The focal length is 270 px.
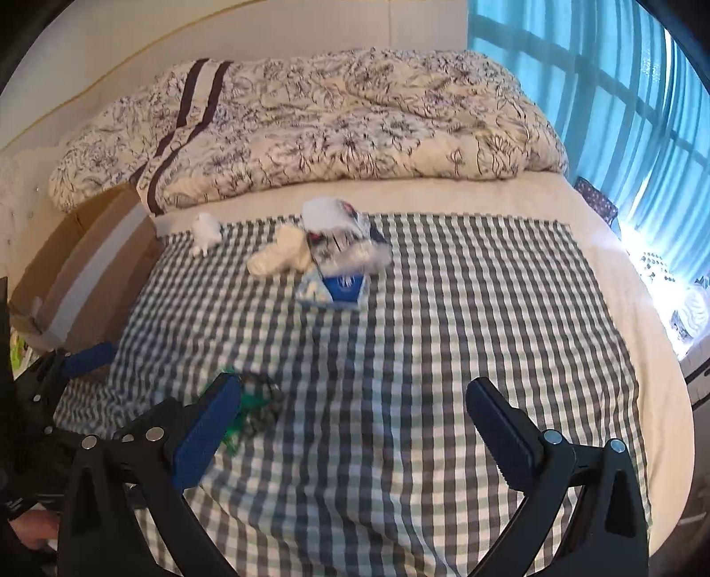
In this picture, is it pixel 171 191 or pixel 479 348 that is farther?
pixel 171 191

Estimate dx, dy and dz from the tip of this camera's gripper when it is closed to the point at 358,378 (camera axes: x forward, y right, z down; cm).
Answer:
(10.7, 0.2, 3.5)

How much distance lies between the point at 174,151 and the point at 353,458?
0.790 meters

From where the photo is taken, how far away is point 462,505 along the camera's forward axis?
0.164 meters

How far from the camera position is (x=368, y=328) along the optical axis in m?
0.276

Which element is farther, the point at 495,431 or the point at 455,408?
the point at 455,408

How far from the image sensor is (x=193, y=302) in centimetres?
32.0

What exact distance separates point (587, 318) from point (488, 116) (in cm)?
42.1

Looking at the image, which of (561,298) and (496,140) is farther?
(496,140)

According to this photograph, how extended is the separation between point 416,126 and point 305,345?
17.49 inches

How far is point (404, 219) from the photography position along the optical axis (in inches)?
14.88

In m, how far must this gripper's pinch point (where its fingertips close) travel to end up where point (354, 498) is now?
0.123

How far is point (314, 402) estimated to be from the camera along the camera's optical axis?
0.235 m

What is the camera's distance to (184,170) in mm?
474

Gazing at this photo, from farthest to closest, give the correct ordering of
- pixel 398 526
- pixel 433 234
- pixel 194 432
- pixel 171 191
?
pixel 171 191
pixel 433 234
pixel 398 526
pixel 194 432

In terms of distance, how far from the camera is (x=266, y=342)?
0.281 m

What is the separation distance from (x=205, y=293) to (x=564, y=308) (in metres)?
0.465

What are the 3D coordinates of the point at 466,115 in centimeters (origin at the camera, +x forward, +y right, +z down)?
(43.2, 22.6, -37.1)

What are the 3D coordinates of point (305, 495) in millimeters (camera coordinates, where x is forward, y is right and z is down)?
(181, -41, 163)

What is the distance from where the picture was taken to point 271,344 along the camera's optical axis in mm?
279

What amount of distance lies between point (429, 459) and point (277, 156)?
50.8 cm

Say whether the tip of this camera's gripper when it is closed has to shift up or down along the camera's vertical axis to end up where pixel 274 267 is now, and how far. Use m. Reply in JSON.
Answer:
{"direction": "up", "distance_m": 0.074}

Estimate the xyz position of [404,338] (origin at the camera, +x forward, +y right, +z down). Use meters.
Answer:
(0.265, 0.049, 0.040)

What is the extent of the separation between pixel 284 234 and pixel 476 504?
0.356 m

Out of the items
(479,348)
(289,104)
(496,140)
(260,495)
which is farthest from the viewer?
(289,104)

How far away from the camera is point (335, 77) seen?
57.1cm

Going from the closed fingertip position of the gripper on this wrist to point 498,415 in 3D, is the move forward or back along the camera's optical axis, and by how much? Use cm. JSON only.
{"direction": "back", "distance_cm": 5.2}
